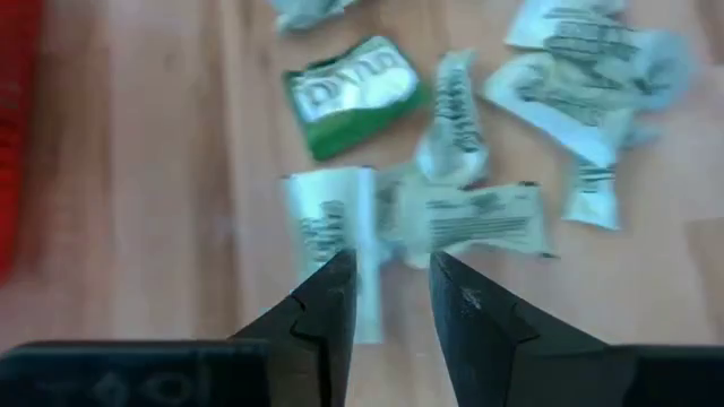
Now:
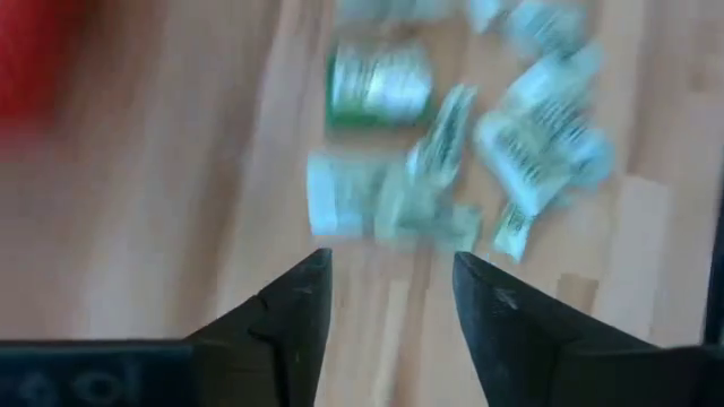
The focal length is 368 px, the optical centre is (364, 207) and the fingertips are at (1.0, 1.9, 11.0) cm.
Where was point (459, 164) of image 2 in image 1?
[487, 141]
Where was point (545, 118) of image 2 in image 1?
[570, 45]
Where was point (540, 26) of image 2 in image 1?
out of view
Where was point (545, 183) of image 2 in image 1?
[607, 122]
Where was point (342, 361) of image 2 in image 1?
out of view
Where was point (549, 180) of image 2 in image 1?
[610, 116]
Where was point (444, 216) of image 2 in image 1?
[489, 207]
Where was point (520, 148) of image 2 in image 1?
[553, 92]
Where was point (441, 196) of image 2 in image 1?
[477, 183]
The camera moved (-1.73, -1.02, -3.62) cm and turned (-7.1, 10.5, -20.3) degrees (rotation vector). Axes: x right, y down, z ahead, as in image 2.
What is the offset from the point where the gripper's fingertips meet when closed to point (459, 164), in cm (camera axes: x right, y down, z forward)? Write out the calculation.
In image 1: (487, 141)
Lens distortion: small
With the camera's turn undone = (487, 141) rotated by (7.1, -10.5, 20.3) degrees = (441, 132)
Shift in y = 132 - 164 = -32 px
Pixels from centre = 132 - 207 = -75 px
Depth = (focal length * move down - pixels from centre * move ahead) / shift = (368 * (-1.02) - (-75) * (-3.62)) / (-32) = (-375.36 - 271.5) / (-32) = -646.86 / (-32) = 20.2 cm
Right of the camera = (x - centre x) * depth / focal length = (459 - 364) * 20.2 / 368 = 5.2 cm
Down from the camera = (y - centre y) * depth / focal length = (164 - 207) * 20.2 / 368 = -2.4 cm
From the fingertips = (right, down, depth) - fingertips = (5.2, -2.4, 20.2) - (1.0, 1.9, 11.0) = (4.2, -4.3, 9.2) cm
Between the fingers? no
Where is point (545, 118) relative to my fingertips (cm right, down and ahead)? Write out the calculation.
In image 1: (570, 45)
Lens distortion: small
With the camera's turn undone = (570, 45) rotated by (7.1, -10.5, 20.3) degrees = (545, 75)
Shift in y = 75 - 118 = -43 px
Pixels from centre = 75 - 207 = -132 px
Depth = (focal length * move down - pixels from centre * move ahead) / shift = (368 * (-1.02) - (-132) * (-3.62)) / (-43) = (-375.36 - 477.84) / (-43) = -853.2 / (-43) = 19.8 cm
Right of the camera = (x - centre x) * depth / focal length = (545 - 364) * 19.8 / 368 = 9.7 cm
Down from the camera = (y - centre y) * depth / focal length = (118 - 207) * 19.8 / 368 = -4.8 cm
From the fingertips = (right, down, depth) - fingertips = (9.7, -4.8, 19.8) - (1.0, 1.9, 11.0) = (8.7, -6.7, 8.8) cm
Between the fingers? no
